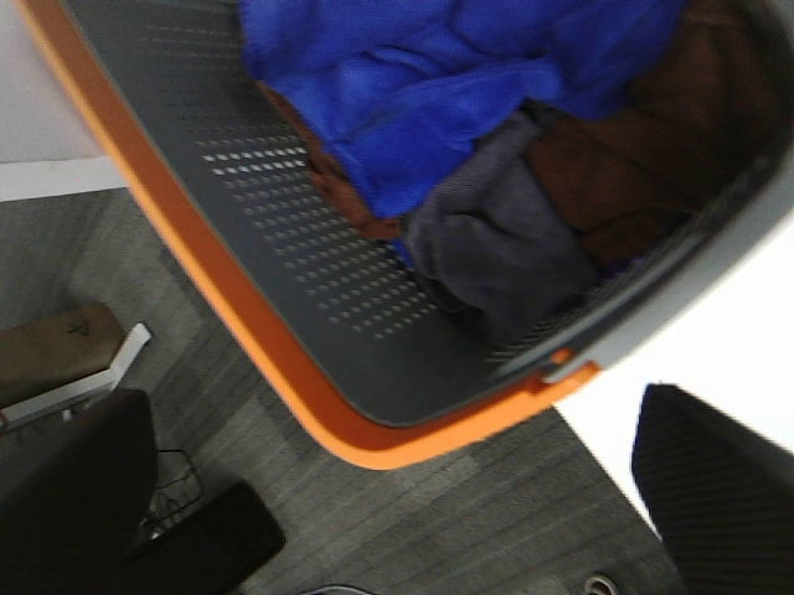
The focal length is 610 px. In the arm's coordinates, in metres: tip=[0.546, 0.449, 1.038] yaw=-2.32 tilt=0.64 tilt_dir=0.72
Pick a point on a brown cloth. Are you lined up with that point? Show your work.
Brown cloth: at (644, 161)
Where the gripper would land if lowered vertically: (681, 217)
Gap right in the picture ≈ -0.024 m
Gap up in the picture ≈ 0.026 m
Picture right, in the arm's axes = (cos(yaw), sin(yaw)) = (cos(-2.32), sin(-2.32)) = (-0.681, -0.732)
Picture up, in the arm's axes = (-sin(yaw), cos(yaw)) = (0.732, -0.681)
Move = gap right × picture right + gap up × picture up = -0.024 × (-0.681, -0.732) + 0.026 × (0.732, -0.681) = (0.035, 0.000) m
New position = tip + move = (0.546, 0.449) + (0.035, 0.000) = (0.581, 0.449) m
Distance to move = √(0.035² + 0.000²) = 0.035 m
Lined up (within 0.02 m)? 0.035 ≥ 0.02, so no
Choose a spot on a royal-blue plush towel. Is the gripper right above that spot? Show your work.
Royal-blue plush towel: at (434, 88)
Where the gripper would land if lowered vertically: (681, 217)
Gap right in the picture ≈ -0.127 m
Gap up in the picture ≈ 0.061 m
Picture right, in the arm's axes = (cos(yaw), sin(yaw)) = (cos(-2.32), sin(-2.32)) = (-0.681, -0.732)
Picture up, in the arm's axes = (-sin(yaw), cos(yaw)) = (0.732, -0.681)
Move = gap right × picture right + gap up × picture up = -0.127 × (-0.681, -0.732) + 0.061 × (0.732, -0.681) = (0.131, 0.051) m
New position = tip + move = (0.546, 0.449) + (0.131, 0.051) = (0.677, 0.500) m
Distance to move = √(0.131² + 0.051²) = 0.141 m
Lined up (within 0.02 m)? 0.141 ≥ 0.02, so no
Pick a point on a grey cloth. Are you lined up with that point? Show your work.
Grey cloth: at (496, 248)
Where the gripper would land if lowered vertically: (681, 217)
Gap right in the picture ≈ -0.089 m
Gap up in the picture ≈ -0.027 m
Picture right, in the arm's axes = (cos(yaw), sin(yaw)) = (cos(-2.32), sin(-2.32)) = (-0.681, -0.732)
Picture up, in the arm's axes = (-sin(yaw), cos(yaw)) = (0.732, -0.681)
Move = gap right × picture right + gap up × picture up = -0.089 × (-0.681, -0.732) + (-0.027) × (0.732, -0.681) = (0.041, 0.084) m
New position = tip + move = (0.546, 0.449) + (0.041, 0.084) = (0.587, 0.533) m
Distance to move = √(0.041² + 0.084²) = 0.093 m
Lined up (within 0.02 m)? 0.093 ≥ 0.02, so no
